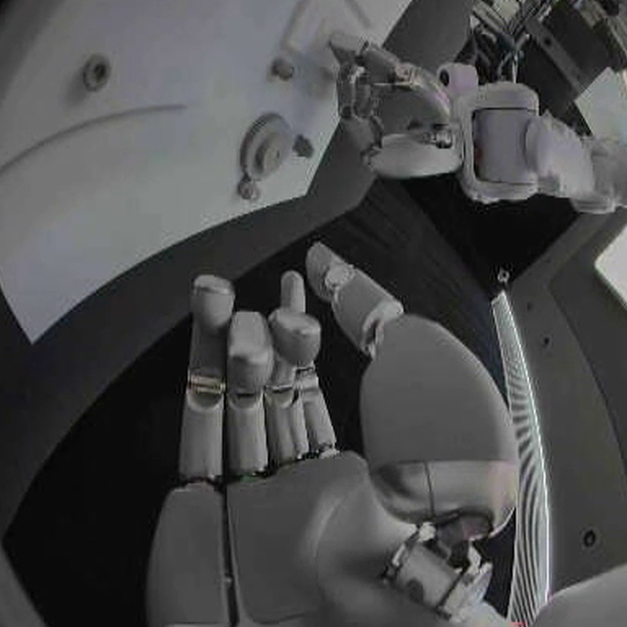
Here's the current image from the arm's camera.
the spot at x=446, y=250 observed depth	211.4 cm
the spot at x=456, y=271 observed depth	204.8 cm
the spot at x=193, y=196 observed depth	17.7 cm
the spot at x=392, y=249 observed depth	151.2 cm
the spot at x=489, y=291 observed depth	215.8 cm
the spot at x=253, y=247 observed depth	35.7 cm
